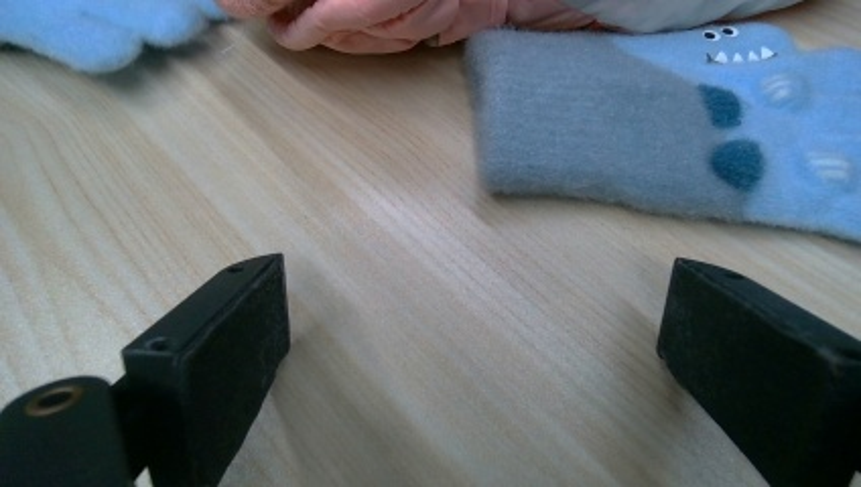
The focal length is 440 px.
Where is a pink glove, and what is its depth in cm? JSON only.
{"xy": [354, 25], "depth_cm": 10.6}
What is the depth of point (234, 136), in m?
0.130
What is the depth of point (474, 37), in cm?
12.7
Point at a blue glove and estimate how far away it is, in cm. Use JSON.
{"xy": [90, 35], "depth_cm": 13.2}
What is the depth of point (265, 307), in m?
0.075
